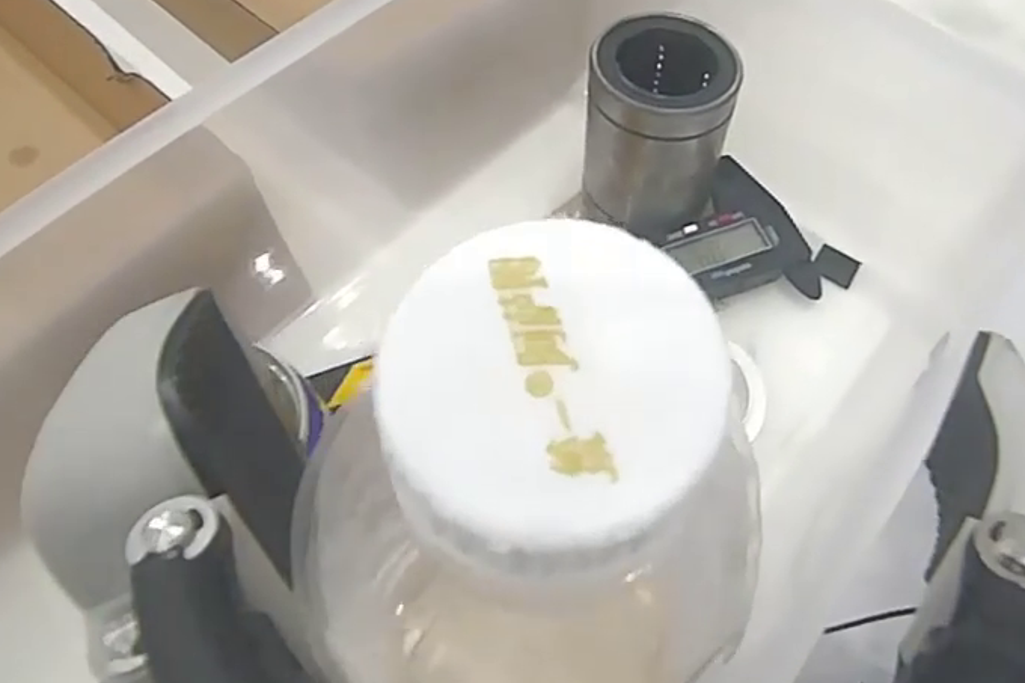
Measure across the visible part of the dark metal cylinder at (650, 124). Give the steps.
Physical span: about 4.6 cm
Edge pixels: (589, 108), (724, 144)
Span in the image = sqrt((724 - 589)^2 + (144 - 108)^2) = 140 px
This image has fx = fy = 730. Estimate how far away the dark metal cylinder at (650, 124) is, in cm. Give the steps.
Distance = focal length * physical span / span in the image = 730 * 4.6 / 140 = 24.0 cm
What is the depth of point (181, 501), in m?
0.087
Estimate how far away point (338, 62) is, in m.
0.210
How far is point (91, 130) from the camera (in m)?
0.300
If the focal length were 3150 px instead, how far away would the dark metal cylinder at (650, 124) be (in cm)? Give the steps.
Distance = focal length * physical span / span in the image = 3150 * 4.6 / 140 = 103.5 cm
